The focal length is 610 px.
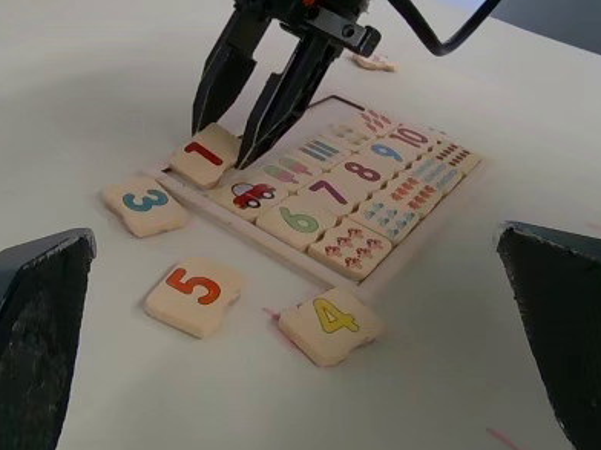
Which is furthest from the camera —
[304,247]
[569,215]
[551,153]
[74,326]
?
[551,153]

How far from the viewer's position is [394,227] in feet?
0.989

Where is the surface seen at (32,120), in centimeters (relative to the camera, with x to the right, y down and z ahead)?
(-14.0, -5.5, 30.1)

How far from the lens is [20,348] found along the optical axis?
69mm

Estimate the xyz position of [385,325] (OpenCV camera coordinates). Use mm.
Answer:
(33, 39, 245)

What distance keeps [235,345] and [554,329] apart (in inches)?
5.49

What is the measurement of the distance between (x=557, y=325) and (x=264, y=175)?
229 mm

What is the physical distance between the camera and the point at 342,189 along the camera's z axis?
0.317 metres

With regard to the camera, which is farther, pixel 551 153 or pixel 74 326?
pixel 551 153

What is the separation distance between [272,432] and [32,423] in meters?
0.125

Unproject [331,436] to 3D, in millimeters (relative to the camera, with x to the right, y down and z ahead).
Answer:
(9, 66, 195)

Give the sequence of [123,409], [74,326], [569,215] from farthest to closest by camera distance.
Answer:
[569,215], [123,409], [74,326]

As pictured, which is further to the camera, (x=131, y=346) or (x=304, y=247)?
(x=304, y=247)

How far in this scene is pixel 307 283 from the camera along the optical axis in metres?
0.253

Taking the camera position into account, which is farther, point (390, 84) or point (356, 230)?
point (390, 84)

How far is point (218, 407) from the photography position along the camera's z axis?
191mm

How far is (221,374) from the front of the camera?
202mm

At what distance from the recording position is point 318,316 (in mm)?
234

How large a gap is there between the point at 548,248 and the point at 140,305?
159 millimetres

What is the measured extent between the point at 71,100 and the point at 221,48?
0.314 feet

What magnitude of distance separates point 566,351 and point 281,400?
4.99 inches

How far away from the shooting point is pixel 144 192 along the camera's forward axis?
27.0 cm

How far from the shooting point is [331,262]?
265mm
